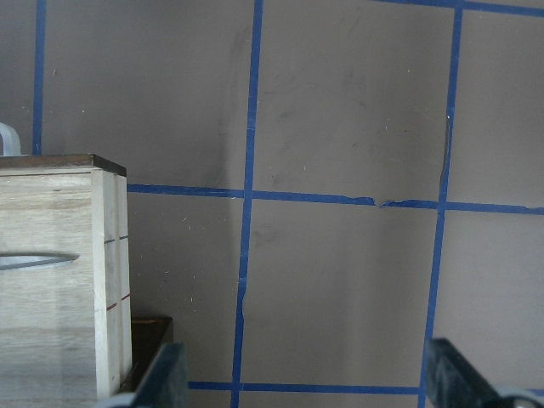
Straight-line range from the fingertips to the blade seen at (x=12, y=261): 30.1 cm.
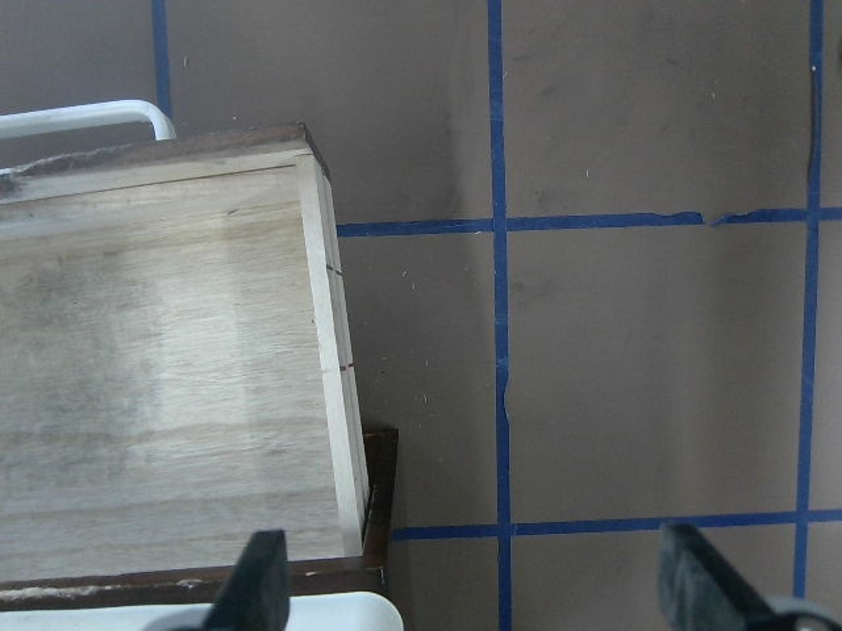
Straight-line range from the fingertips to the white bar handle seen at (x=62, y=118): 29.8 cm.
